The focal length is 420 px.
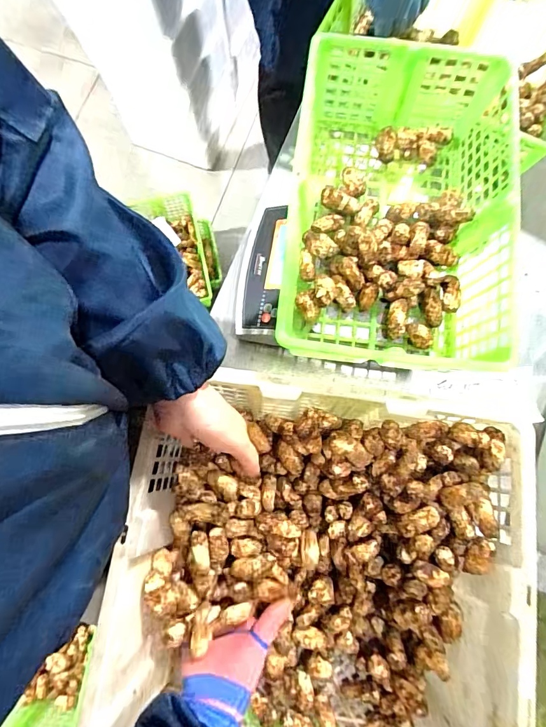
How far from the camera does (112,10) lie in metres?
1.01

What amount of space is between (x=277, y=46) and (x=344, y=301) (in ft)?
2.43

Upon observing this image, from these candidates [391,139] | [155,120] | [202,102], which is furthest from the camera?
[155,120]

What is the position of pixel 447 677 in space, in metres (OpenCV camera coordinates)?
(0.172, 0.310, 0.415)

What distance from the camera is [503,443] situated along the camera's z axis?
0.39 m

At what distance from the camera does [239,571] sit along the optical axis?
1.409ft

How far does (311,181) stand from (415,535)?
1.338 feet

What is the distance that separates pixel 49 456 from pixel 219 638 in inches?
14.11

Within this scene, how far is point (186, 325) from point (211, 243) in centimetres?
106.1

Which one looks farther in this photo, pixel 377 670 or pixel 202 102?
pixel 202 102

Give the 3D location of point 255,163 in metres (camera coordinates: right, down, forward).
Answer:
(-0.056, -0.643, 1.346)

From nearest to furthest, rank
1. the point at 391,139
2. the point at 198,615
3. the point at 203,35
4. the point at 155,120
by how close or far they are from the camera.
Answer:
the point at 198,615, the point at 391,139, the point at 203,35, the point at 155,120

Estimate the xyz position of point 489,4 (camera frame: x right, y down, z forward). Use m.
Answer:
(0.292, -0.487, 0.569)

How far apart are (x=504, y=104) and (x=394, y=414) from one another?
1.232 feet

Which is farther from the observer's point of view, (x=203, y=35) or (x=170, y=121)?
(x=170, y=121)

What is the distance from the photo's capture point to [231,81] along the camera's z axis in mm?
1233

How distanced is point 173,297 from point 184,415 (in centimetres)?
9.7

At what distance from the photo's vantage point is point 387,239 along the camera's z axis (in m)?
0.47

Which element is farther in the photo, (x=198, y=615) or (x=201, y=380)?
(x=198, y=615)

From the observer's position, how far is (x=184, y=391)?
32.1 centimetres

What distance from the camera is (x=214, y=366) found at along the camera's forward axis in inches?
12.94

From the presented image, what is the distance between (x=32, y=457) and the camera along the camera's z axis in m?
0.16

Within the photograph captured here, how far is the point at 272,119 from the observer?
1079 mm
